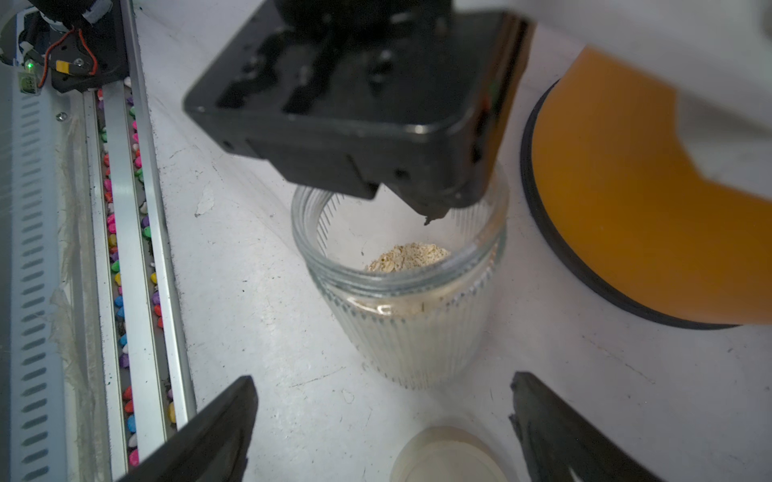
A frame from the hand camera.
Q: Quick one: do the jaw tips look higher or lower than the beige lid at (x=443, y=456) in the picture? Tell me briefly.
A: In the picture, the jaw tips appear higher than the beige lid at (x=443, y=456).
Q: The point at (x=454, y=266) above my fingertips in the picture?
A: Yes.
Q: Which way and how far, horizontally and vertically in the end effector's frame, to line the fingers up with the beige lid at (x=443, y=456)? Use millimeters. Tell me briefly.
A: Shift 40 millimeters to the right and 109 millimeters down.
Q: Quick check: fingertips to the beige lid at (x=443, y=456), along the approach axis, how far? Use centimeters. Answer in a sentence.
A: Along the gripper's pointing direction, the beige lid at (x=443, y=456) lies ahead of the fingertips by 3.5 centimeters.
